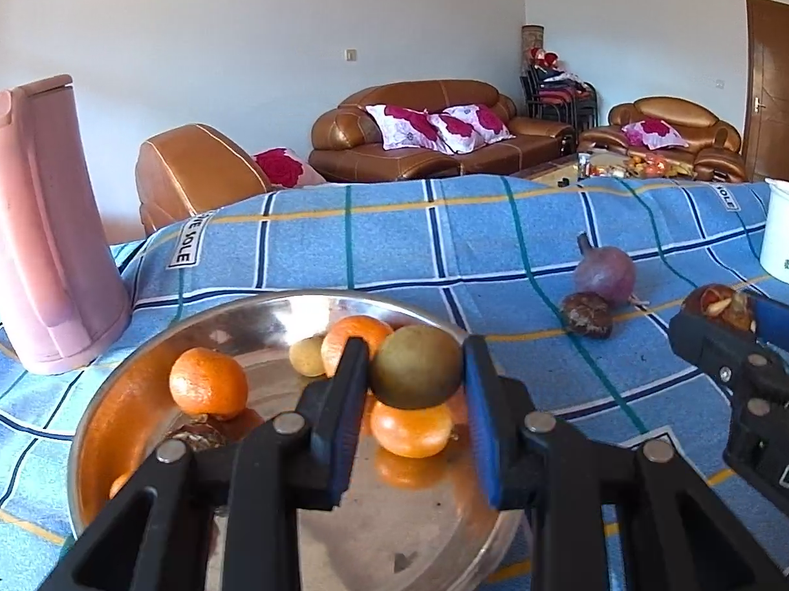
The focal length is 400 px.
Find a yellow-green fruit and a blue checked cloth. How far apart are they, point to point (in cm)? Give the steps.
Yellow-green fruit: pixel (417, 367), depth ≈ 10.7 cm
Blue checked cloth: pixel (478, 251), depth ≈ 35.1 cm
Difference across the image ≈ 6.4 cm
Depth difference = 35.1 - 10.7 = 24.4 cm
Straight-line distance = √(difference across the image² + depth difference²) = √(6.4² + 24.4²) = 25.2 cm
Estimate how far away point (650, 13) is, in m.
3.038
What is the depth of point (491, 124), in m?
2.951
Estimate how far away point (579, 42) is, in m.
3.692
